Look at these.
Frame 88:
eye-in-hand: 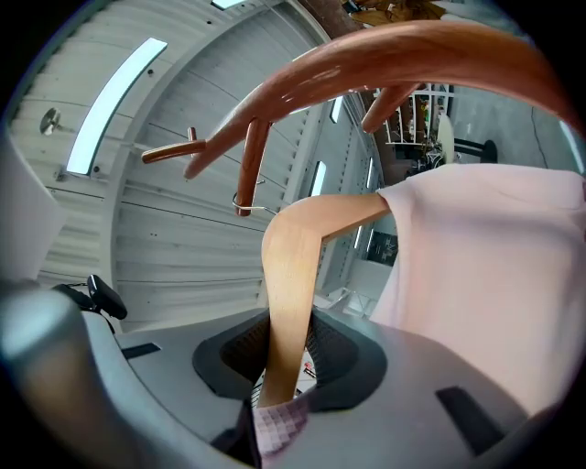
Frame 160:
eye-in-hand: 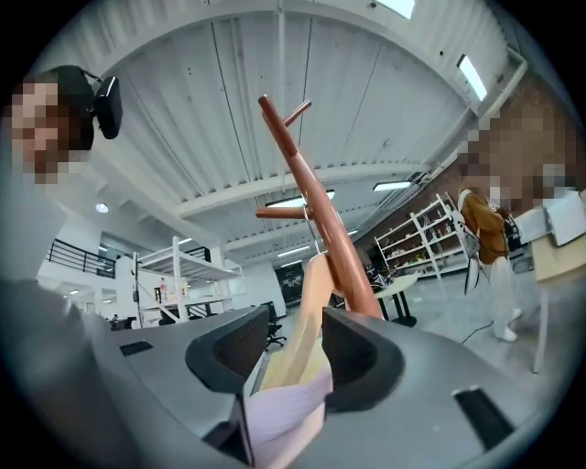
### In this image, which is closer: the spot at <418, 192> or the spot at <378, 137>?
the spot at <378, 137>

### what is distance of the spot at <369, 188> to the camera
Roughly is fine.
3.1 metres

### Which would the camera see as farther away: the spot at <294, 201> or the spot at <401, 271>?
the spot at <401, 271>

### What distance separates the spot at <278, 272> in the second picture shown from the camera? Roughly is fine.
6.1 metres

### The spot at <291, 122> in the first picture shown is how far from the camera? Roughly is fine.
1.8 metres

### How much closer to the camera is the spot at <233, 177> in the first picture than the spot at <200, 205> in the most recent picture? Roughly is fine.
0.3 metres

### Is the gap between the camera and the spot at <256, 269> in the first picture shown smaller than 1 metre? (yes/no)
no

